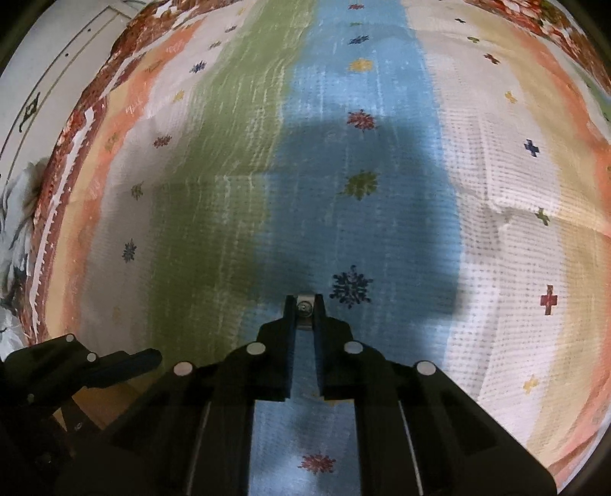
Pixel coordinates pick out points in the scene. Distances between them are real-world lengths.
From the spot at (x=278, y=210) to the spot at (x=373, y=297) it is 7.5 centimeters.
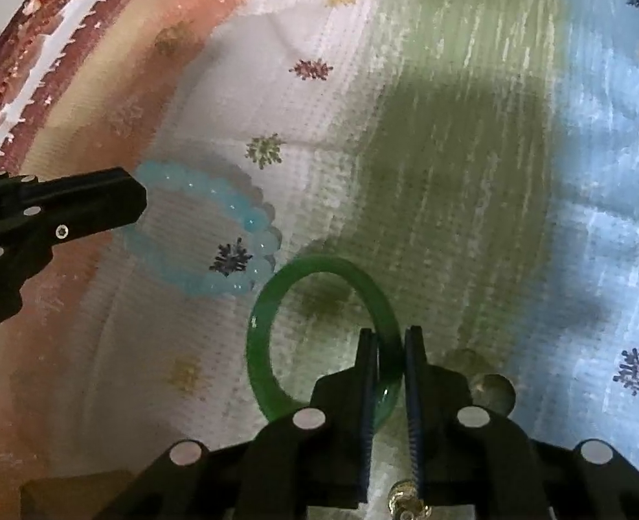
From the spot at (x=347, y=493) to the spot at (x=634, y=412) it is 13.0 centimeters.
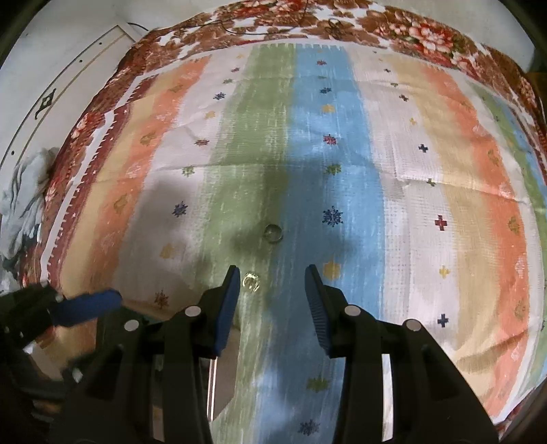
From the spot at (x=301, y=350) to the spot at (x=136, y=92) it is 71.2 centimeters.
